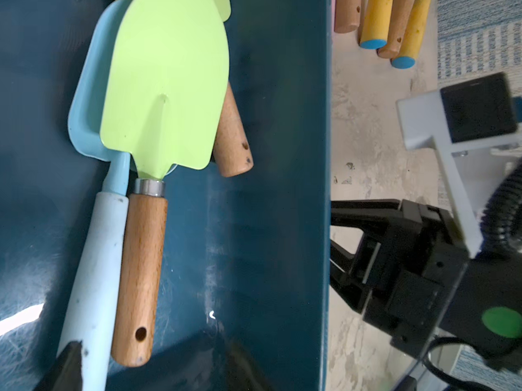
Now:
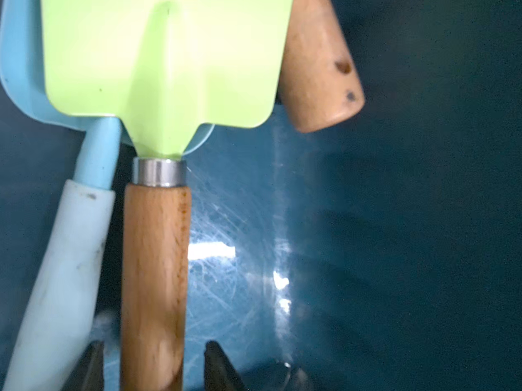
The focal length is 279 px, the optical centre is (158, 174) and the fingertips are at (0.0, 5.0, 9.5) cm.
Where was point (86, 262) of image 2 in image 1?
[117, 242]
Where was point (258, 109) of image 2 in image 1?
[202, 161]
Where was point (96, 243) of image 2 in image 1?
[122, 230]
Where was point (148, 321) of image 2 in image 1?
[143, 276]
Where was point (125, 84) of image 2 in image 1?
[137, 135]
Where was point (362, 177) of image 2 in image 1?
[253, 203]
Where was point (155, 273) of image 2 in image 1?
[150, 246]
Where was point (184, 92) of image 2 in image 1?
[167, 144]
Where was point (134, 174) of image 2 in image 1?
[136, 188]
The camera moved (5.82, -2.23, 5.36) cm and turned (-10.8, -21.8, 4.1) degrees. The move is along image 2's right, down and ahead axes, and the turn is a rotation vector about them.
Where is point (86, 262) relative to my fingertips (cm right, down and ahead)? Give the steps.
In image 1: (117, 242)
Lens distortion: small
Corrected for the turn = (117, 242) rotated by (10.8, 21.8, -4.1) degrees = (228, 187)
Disparity in x = 228 − 86 = 142 px
Pixels from centre = 228 − 158 = 70 px
Depth = (focal length × move right − pixels from centre × move ahead) / disparity = (279 × 5.82 − 70 × 5.36) / 142 = (1623.78 − 375.2) / 142 = 1248.58 / 142 = 8.8 cm
Right of the camera ≈ -2.2 cm
Down from the camera ≈ 2.6 cm
From the fingertips = (right, down, depth) − fingertips = (-2.2, 2.6, 8.8) − (0.0, 5.0, 9.5) = (-2.2, -2.4, -0.7) cm
Between the fingers? no
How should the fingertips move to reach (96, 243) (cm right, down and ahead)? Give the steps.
In image 1: (122, 230)
Lens distortion: small
Corrected for the turn = (122, 230) rotated by (10.8, 21.8, -4.1) degrees = (232, 175)
Disparity in x = 232 − 96 = 136 px
Pixels from centre = 232 − 158 = 74 px
Depth = (focal length × move right − pixels from centre × move ahead) / disparity = (279 × 5.82 − 74 × 5.36) / 136 = (1623.78 − 396.64) / 136 = 1227.14 / 136 = 9.0 cm
Right of the camera = (x − centre x) × depth / focal length = (96 − 158) × 9.0 / 279 = -2.0 cm
Down from the camera = (y − centre y) × depth / focal length = (243 − 174) × 9.0 / 279 = 2.2 cm
From the fingertips = (right, down, depth) − fingertips = (-2.0, 2.2, 9.0) − (0.0, 5.0, 9.5) = (-2.0, -2.8, -0.5) cm
Between the fingers? no
